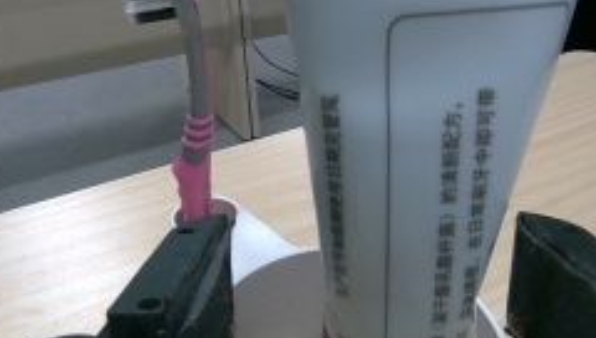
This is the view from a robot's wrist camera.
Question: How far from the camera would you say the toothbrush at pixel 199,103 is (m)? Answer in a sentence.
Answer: The estimated depth of the toothbrush at pixel 199,103 from the camera is 0.158 m.

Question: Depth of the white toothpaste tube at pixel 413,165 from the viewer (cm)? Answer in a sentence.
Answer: The white toothpaste tube at pixel 413,165 appears at a camera distance of 7.7 cm.

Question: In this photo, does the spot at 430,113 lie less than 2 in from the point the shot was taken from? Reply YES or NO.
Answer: NO

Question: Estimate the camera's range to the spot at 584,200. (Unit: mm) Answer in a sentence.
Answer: From the viewpoint of this photo, the spot at 584,200 is 334 mm away.

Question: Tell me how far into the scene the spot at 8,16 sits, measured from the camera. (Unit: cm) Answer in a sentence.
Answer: Seen from the camera, the spot at 8,16 lies at a depth of 130.0 cm.

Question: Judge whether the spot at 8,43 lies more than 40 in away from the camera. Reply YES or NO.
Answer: YES

